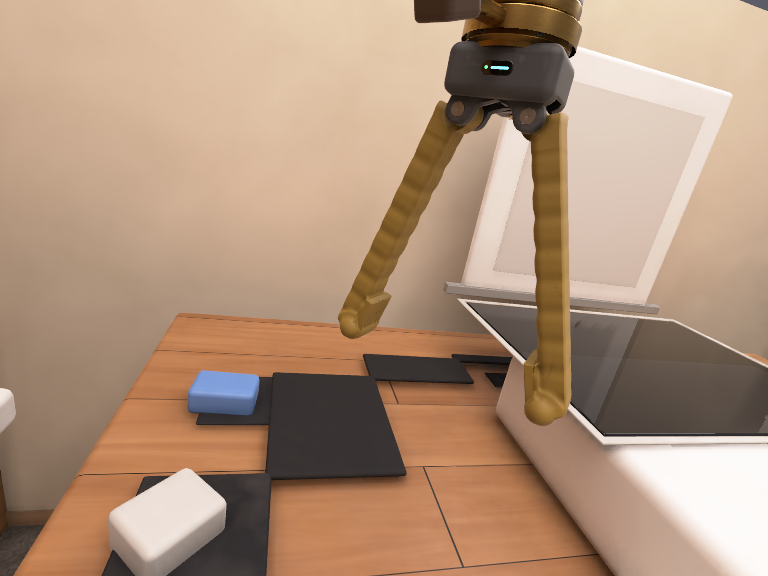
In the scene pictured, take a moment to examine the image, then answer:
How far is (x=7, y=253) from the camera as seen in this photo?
0.859 meters

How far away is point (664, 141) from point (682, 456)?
0.708m

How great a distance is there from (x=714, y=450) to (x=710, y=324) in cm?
118.0

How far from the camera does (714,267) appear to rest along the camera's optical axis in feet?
4.284

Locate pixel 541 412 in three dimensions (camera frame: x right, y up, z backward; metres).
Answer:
(0.104, -0.082, -0.262)

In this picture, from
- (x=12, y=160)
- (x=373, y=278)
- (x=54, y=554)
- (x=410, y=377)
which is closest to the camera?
(x=373, y=278)

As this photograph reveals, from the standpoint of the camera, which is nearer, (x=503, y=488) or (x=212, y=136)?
(x=503, y=488)

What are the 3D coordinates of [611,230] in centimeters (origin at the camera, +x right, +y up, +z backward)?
(52.5, 13.3, -92.0)

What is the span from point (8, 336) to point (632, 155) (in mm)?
1460

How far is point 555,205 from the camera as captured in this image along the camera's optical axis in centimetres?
24.1

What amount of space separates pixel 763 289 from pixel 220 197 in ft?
5.826

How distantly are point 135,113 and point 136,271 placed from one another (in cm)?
34.5

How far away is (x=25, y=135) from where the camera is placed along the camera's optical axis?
2.603 feet

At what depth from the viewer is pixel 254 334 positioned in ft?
2.666

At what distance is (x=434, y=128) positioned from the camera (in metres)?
0.272

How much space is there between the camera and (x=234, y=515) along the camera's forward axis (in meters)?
0.415

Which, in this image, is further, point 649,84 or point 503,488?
point 649,84

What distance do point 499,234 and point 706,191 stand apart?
80.4 centimetres

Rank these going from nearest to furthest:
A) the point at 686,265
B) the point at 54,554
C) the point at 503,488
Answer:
the point at 54,554 < the point at 503,488 < the point at 686,265

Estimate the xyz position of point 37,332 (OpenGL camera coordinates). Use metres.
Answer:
(-0.808, -0.104, -0.930)

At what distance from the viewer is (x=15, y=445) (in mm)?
1015

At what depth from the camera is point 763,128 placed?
1.156 meters
